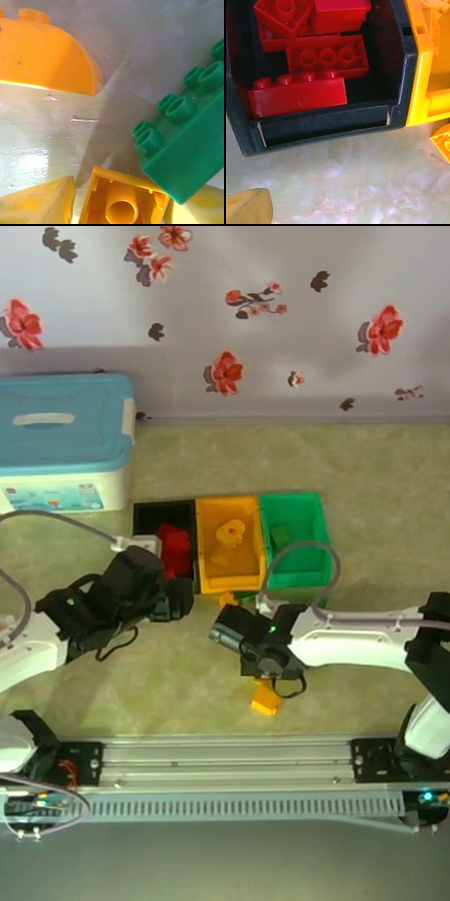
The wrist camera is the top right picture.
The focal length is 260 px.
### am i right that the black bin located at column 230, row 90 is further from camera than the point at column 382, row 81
No.

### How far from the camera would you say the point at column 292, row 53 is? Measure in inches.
8.2

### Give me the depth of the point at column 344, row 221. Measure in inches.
8.1

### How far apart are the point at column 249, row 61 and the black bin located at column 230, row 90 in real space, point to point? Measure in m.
0.059

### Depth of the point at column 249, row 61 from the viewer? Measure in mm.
201

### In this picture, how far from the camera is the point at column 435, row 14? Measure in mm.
233

